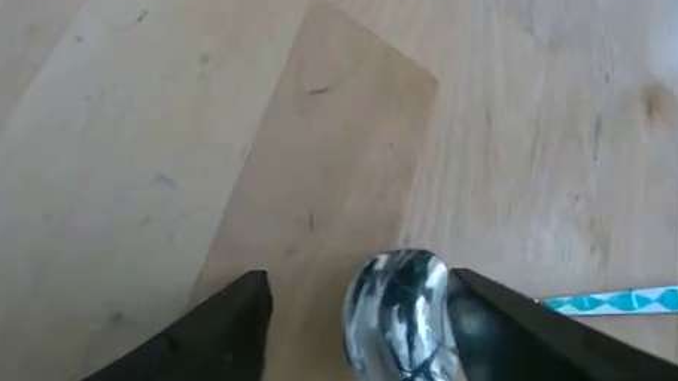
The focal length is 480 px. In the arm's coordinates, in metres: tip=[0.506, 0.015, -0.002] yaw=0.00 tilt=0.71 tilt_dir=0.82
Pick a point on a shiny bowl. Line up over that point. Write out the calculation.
Shiny bowl: pixel (395, 322)
Spot straight below the gripper: (352, 285)
Offset right in the picture ~ -0.008 m, after correcting for the viewing angle (in raw pixels, the point is right of the landing spot)
Offset up in the picture ~ -0.006 m
Picture right, in the arm's axes = (cos(yaw), sin(yaw)) = (cos(0.00), sin(0.00)) = (1.000, 0.000)
Picture up, in the arm's axes = (-sin(yaw), cos(yaw)) = (0.000, 1.000)
Move = offset right * picture right + offset up * picture up = -0.008 * (1.000, 0.000) + (-0.006) * (0.000, 1.000) = (-0.008, -0.006) m
Goal = tip + move = (0.506, 0.015) + (-0.008, -0.006) = (0.498, 0.009) m
Length of the move = sqrt((-0.008)**2 + (-0.006)**2) = 0.010 m
Lined up before the move (within 0.02 m)? 0.010 < 0.02, so yes
